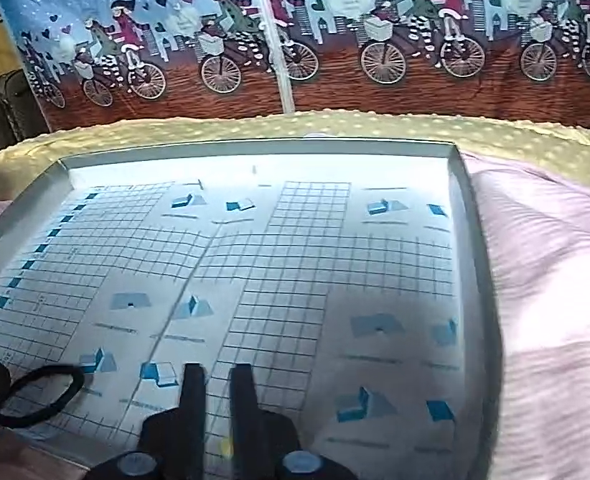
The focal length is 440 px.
I need the actual distance from point 229,125 to point 200,100, not the on-screen one. (in mm) Return JSON.

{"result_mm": 614}

What is the distance between the camera and point 410,269 in mm? Return JSON.

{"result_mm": 251}

Report the depth value at point 229,125. (in mm) Return JSON.

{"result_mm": 458}

How far away from the viewer does point 584,327 sit in mm? Return JSON.

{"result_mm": 187}

Tell me how far into the scene point 279,181 sits, measured from the camera. (in mm) Return JSON.

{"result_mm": 337}

